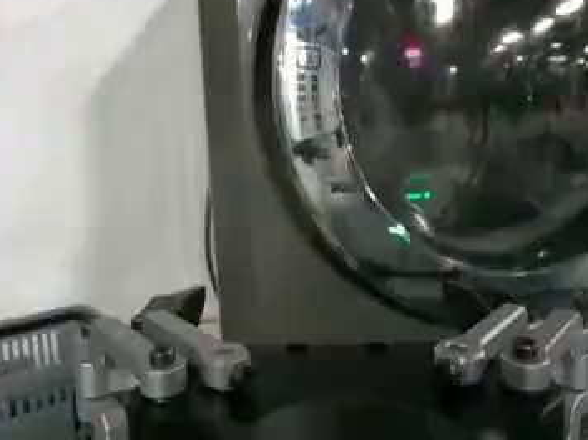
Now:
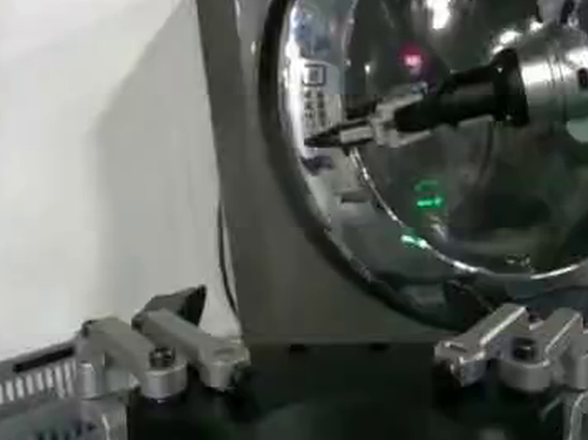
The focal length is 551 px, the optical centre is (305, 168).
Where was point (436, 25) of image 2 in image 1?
[438, 19]
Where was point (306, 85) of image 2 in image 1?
[301, 68]
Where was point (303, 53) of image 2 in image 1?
[300, 36]
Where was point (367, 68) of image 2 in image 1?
[365, 58]
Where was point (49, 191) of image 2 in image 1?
[37, 161]
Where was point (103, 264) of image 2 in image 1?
[88, 238]
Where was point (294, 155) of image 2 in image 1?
[286, 143]
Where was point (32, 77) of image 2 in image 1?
[27, 44]
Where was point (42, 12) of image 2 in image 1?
out of view
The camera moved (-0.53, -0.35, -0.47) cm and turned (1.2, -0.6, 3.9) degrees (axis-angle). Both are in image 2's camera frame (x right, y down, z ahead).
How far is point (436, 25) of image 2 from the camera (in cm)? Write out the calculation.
Same point in image 1: (438, 19)
Lens distortion: small
Corrected for the turn = (438, 19) rotated by (-1.2, 0.6, -3.9) degrees = (433, 22)
Shift in x = 433 - 436 = -3 px, too small to triangulate
Estimated depth ≈ 64.6 cm
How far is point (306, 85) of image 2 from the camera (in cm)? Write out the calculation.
Same point in image 1: (301, 68)
Lens distortion: small
Corrected for the turn = (301, 68) rotated by (-1.2, 0.6, -3.9) degrees = (300, 80)
Shift in x = 300 - 306 = -6 px, too small to triangulate
Estimated depth ≈ 57.8 cm
